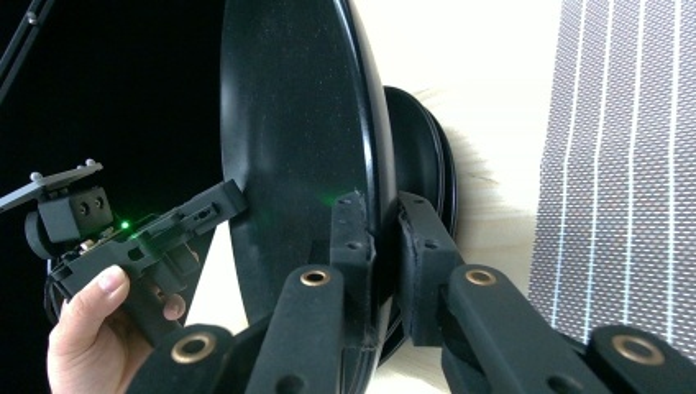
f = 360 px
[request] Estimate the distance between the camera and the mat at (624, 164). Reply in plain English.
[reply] As far as I can tell, the mat at (624, 164) is 15.3 centimetres from the camera.
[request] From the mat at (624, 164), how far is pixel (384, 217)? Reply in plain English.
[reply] distance from the mat at (624, 164) to pixel (384, 217) is roughly 13.0 centimetres
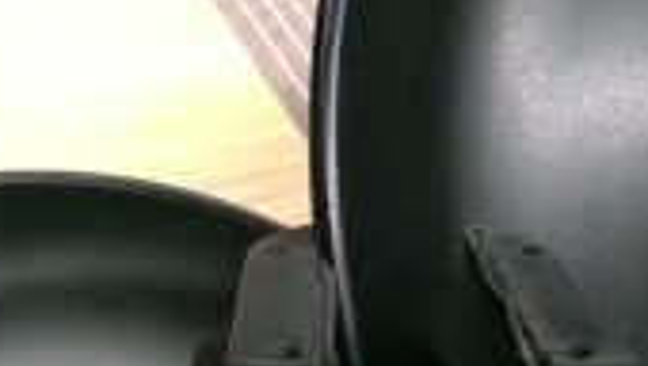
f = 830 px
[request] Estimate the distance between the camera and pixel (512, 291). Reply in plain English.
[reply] As far as I can tell, pixel (512, 291) is 9.0 centimetres from the camera.
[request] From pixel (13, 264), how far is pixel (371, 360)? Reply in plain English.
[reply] distance from pixel (13, 264) to pixel (371, 360) is roughly 12.2 centimetres
